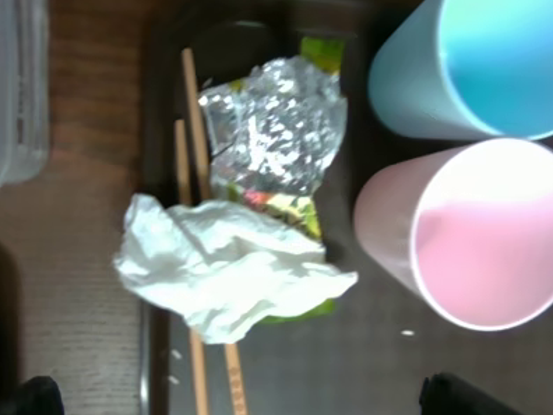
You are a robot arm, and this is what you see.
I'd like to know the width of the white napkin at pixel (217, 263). Approximately 2.5 in.
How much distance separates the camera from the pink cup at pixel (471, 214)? 8.3 in.
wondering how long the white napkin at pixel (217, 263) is Around 3.9 in, longest side.
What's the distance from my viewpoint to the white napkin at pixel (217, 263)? The white napkin at pixel (217, 263) sits about 8.2 in away.
